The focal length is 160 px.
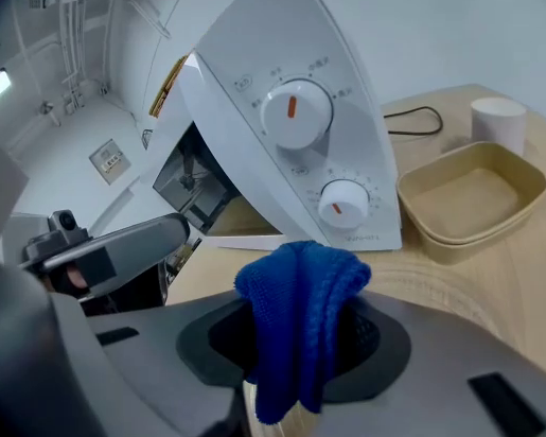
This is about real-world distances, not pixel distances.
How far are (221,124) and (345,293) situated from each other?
12.8cm

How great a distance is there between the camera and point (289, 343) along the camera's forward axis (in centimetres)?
7.4

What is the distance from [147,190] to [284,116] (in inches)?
15.65

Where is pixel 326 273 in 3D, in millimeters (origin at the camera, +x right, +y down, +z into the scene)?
(27, 29, 80)

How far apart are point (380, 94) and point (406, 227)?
68.9 cm

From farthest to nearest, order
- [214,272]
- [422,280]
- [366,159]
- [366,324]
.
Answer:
[214,272]
[422,280]
[366,159]
[366,324]

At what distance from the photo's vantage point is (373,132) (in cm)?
7.4

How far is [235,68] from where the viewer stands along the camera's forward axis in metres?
0.077

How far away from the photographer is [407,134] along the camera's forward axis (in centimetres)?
24.7

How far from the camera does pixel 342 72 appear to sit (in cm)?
5.8

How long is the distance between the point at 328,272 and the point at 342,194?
2.18 inches

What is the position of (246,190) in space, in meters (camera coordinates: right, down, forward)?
(-0.022, -0.023, 0.133)

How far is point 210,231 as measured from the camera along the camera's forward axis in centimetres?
34.3

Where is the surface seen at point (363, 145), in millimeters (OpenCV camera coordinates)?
(54, -45, 83)

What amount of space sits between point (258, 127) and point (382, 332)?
0.450ft

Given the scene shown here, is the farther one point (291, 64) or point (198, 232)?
point (198, 232)

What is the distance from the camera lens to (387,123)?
0.361m

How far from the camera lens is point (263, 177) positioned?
0.388 ft

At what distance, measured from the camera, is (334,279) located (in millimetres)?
77

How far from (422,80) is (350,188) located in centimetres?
78.2

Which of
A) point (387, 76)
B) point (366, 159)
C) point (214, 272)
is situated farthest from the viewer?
point (387, 76)

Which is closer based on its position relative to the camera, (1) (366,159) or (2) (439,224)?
(1) (366,159)

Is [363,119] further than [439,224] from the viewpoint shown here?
No
